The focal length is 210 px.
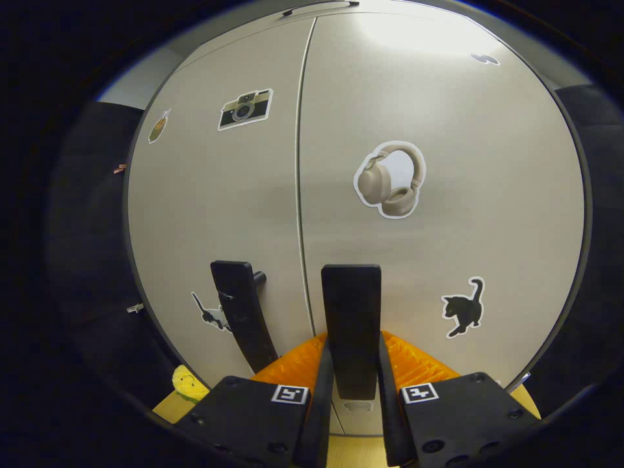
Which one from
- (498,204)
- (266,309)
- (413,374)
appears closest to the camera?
(413,374)

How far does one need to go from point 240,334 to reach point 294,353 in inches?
1.68

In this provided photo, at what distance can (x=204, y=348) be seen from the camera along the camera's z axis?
0.195 m

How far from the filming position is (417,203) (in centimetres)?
11.0

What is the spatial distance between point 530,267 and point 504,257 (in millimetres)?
34

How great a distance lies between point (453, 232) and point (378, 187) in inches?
2.24

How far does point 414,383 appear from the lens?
59 mm

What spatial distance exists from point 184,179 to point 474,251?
0.235 metres

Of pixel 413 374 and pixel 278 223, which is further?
pixel 278 223

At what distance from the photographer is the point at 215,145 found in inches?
5.60

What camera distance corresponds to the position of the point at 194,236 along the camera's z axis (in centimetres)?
16.1

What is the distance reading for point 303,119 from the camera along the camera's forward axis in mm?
121

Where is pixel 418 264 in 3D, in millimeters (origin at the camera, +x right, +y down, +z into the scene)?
(66, 22, 116)

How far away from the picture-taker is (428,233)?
11.1 centimetres

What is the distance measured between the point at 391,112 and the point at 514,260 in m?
0.147

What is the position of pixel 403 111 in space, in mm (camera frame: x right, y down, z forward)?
(54, -91, 103)

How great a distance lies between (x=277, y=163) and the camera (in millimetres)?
130

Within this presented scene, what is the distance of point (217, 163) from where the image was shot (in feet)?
0.472

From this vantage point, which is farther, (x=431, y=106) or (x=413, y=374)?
(x=431, y=106)

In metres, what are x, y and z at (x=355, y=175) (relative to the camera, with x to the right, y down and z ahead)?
(0.025, -0.040, 0.118)

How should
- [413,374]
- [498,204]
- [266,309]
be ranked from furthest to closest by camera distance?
1. [266,309]
2. [498,204]
3. [413,374]

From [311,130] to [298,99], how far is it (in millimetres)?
33

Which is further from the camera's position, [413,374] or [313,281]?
[313,281]
